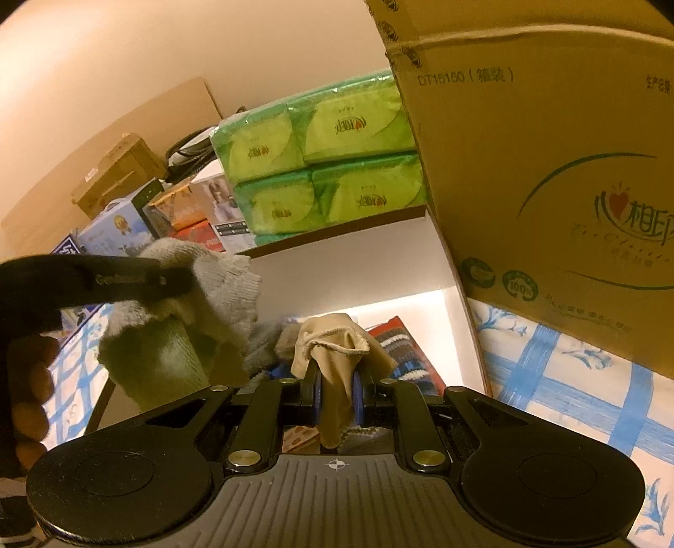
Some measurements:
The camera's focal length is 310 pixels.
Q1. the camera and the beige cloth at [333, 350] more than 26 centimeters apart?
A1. nope

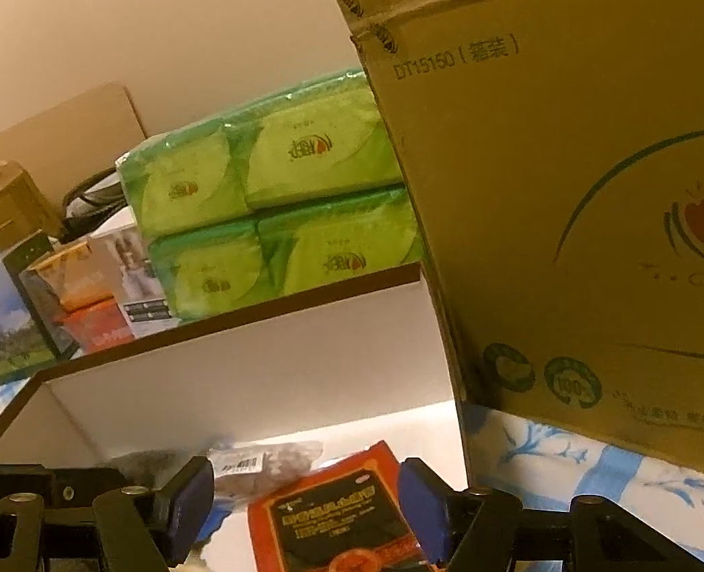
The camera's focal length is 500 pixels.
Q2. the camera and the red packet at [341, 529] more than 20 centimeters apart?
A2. yep

